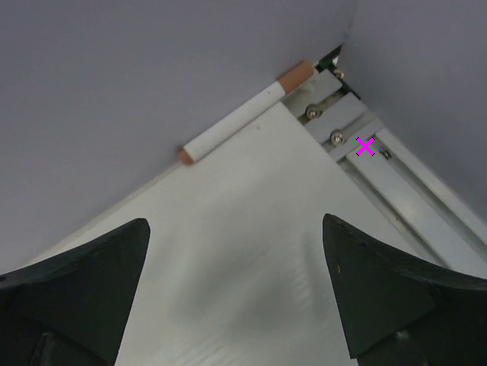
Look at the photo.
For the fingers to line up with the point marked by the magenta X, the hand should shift 9.3 centimeters right.
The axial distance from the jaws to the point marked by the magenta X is 8.0 centimeters.
